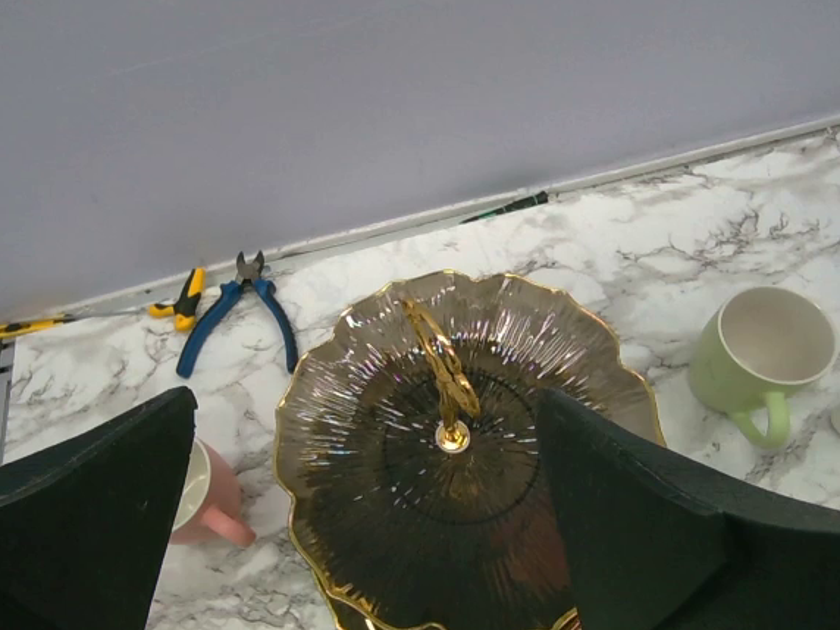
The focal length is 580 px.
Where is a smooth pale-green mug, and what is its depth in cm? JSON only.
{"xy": [768, 344], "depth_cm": 46.1}
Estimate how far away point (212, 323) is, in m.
0.591
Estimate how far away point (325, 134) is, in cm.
52.2
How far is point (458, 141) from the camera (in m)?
0.562
